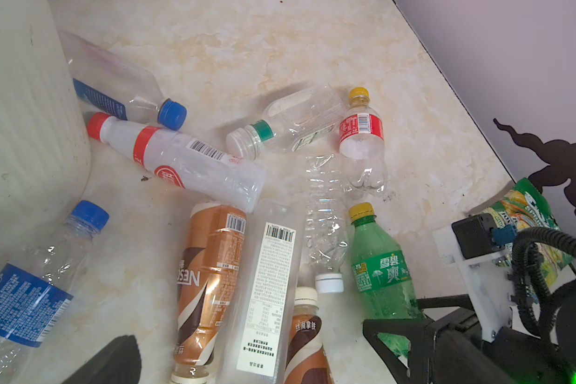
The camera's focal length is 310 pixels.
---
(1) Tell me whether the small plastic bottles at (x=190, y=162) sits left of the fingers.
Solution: Yep.
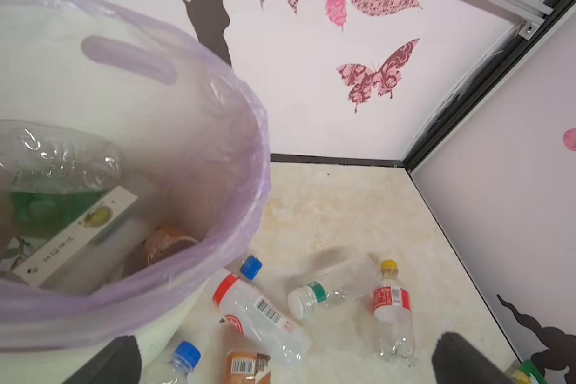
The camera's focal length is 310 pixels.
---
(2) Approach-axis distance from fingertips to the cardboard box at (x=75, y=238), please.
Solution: 7.8 in.
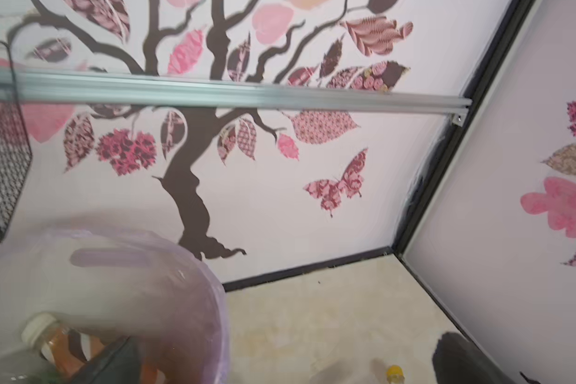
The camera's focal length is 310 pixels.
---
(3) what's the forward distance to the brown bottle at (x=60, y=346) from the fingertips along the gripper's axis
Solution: 6.8 in.
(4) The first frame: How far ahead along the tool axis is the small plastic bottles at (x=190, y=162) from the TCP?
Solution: 9.5 in.
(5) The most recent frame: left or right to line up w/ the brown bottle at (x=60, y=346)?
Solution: Left.
